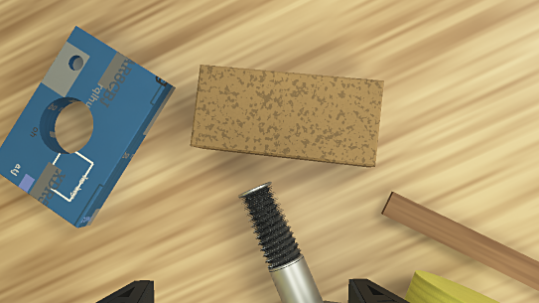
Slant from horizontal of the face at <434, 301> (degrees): 55
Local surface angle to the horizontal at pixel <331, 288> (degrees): 0
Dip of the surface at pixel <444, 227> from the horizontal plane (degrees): 0
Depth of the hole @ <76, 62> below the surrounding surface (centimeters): 0.3
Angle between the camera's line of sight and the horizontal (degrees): 83
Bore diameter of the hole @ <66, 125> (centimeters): 2.6
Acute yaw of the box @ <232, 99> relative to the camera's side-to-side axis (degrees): 7
